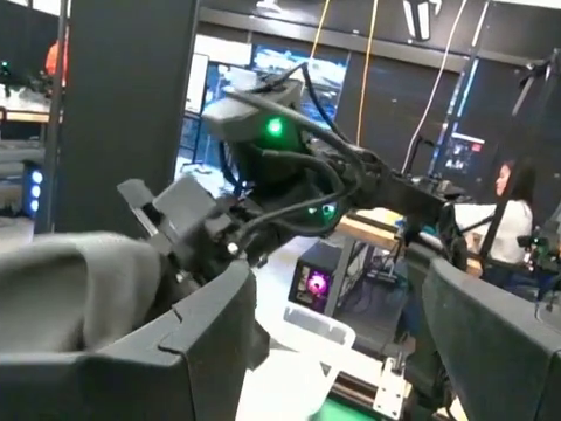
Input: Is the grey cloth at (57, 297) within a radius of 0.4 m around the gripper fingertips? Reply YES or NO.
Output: YES.
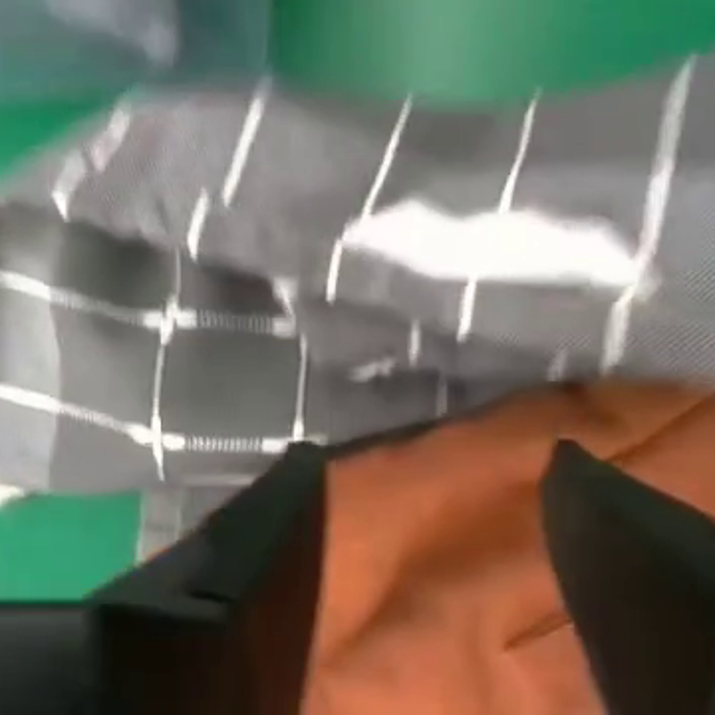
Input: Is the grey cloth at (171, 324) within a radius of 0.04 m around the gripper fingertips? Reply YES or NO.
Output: NO.
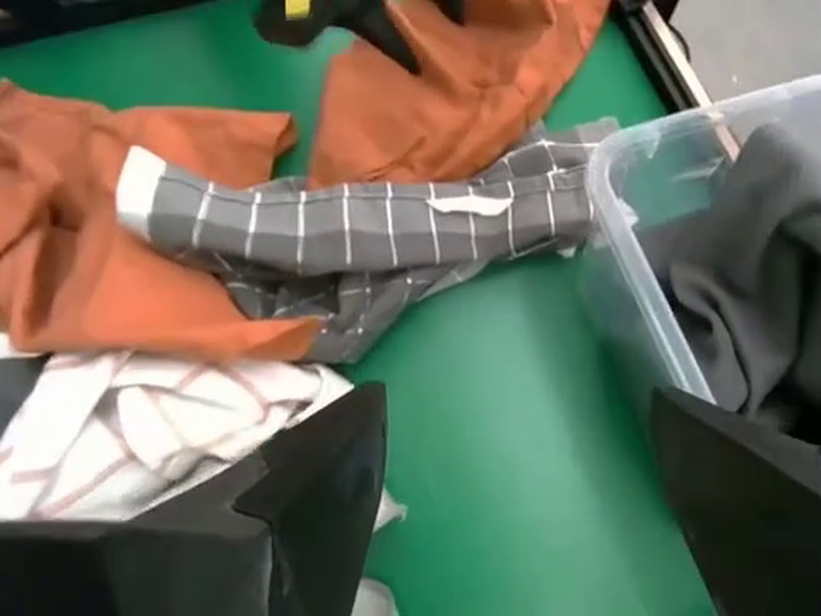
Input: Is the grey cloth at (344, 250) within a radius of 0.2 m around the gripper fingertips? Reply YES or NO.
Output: NO.
